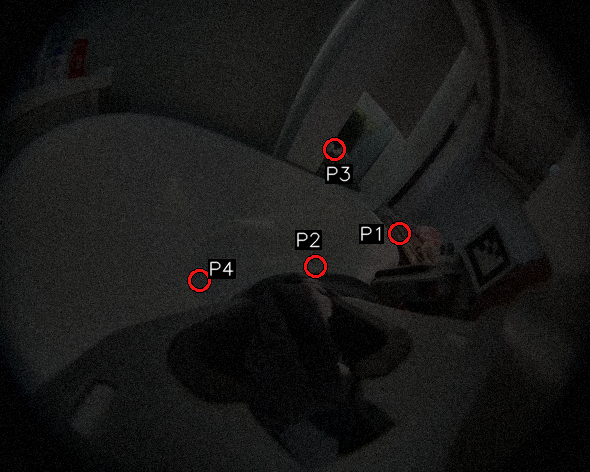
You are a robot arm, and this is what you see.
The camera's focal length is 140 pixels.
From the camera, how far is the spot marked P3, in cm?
about 105.3 cm
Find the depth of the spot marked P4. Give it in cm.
about 51.1 cm
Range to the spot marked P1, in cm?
about 80.1 cm
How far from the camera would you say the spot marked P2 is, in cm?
about 86.9 cm
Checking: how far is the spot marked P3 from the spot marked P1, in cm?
about 83.3 cm
